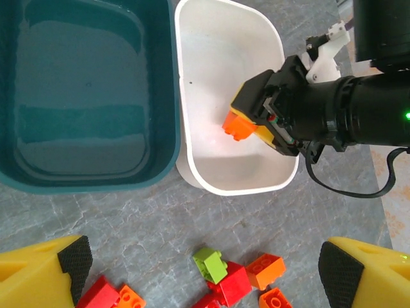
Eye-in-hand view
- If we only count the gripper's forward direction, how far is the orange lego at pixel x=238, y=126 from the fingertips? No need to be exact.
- Roughly 24 cm ahead of the tips.
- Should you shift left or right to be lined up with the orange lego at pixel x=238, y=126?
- Right, judging by the image.
